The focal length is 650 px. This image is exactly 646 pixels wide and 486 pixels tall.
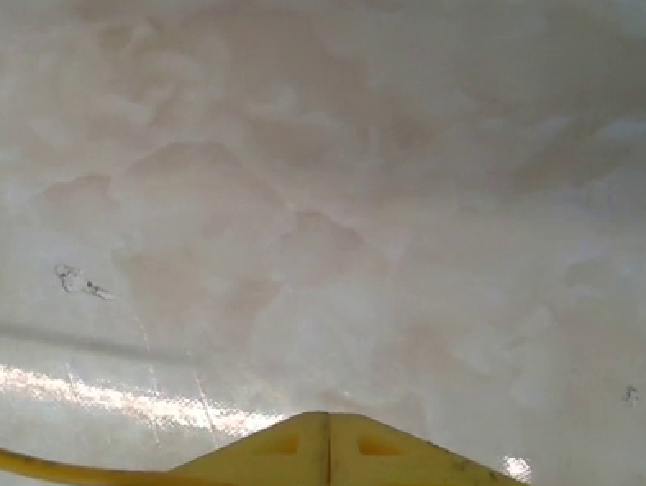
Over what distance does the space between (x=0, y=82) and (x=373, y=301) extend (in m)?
0.12

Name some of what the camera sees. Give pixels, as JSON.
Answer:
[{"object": "strand", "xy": [0, 458]}]

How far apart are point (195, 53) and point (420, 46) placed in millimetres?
58

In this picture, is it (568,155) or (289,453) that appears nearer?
(289,453)

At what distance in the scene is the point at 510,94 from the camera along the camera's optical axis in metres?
0.16

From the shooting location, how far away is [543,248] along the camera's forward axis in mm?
166

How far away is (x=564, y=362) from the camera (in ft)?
0.56

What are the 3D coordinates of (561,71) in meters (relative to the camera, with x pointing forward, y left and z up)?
(0.157, -0.059, 0.043)

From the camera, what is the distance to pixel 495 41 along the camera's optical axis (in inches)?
6.20

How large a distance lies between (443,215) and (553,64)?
46 millimetres

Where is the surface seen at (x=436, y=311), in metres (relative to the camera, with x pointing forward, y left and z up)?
(0.172, -0.030, -0.018)

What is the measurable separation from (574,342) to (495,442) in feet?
0.11

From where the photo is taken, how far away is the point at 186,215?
0.17 metres

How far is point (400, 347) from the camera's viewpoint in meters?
0.17

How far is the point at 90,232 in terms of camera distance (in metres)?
0.18

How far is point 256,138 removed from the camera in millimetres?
167
